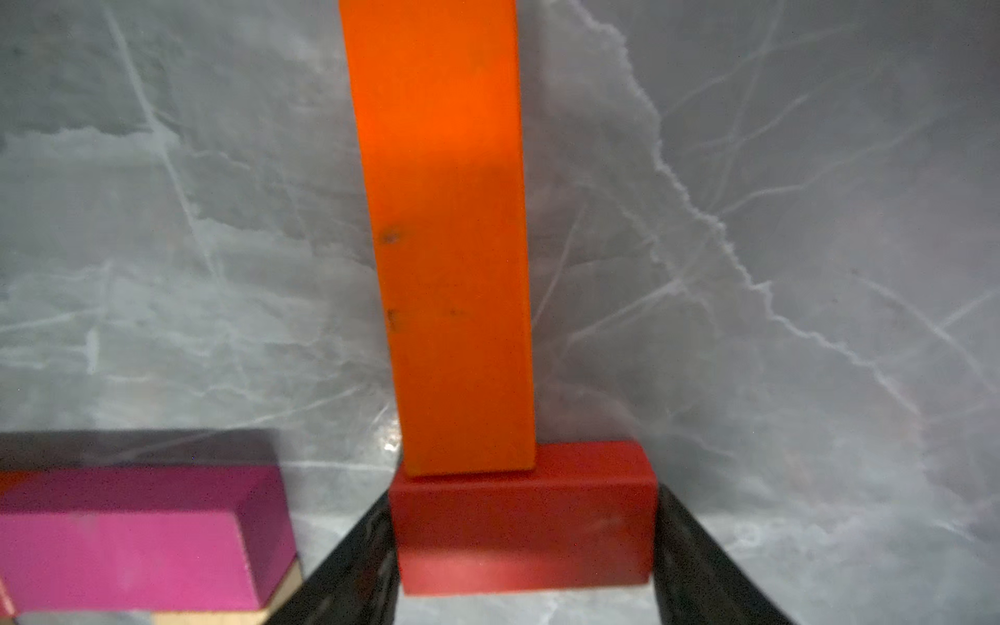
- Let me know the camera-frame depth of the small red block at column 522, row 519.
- It's 3.1 inches away.
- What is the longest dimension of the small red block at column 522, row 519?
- Probably 2.4 inches.
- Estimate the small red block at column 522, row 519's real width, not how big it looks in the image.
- The small red block at column 522, row 519: about 1.2 inches.
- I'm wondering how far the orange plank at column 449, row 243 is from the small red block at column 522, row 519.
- About 2.3 inches, straight-line.
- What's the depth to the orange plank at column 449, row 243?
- It's 2.6 inches away.
